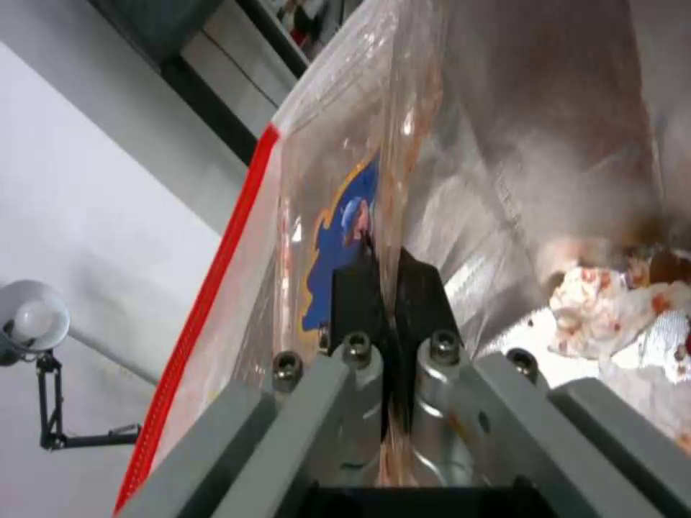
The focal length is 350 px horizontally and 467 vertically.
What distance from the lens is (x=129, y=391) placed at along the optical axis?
1037 millimetres

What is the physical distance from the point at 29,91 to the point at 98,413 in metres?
0.76

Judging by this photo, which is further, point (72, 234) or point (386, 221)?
point (72, 234)

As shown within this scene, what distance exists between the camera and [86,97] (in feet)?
2.11

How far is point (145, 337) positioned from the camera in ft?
3.17

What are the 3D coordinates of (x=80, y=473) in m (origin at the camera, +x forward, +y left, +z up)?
(1.134, 0.865, -0.521)

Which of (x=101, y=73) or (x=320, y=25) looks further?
(x=320, y=25)

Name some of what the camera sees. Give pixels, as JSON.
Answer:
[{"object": "tray", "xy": [533, 336]}]

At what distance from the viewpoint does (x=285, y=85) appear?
47.39 inches

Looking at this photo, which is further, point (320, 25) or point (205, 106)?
point (320, 25)

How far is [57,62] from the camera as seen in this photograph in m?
0.62

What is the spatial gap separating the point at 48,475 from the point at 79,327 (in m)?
0.43

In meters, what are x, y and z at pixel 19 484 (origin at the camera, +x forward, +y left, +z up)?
(1.020, 0.953, -0.491)

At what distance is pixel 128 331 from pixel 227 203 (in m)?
0.42

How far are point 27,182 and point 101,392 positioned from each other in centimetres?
53.1

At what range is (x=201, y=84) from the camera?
732mm

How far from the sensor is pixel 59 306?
0.75 metres

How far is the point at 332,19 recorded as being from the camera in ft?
5.97
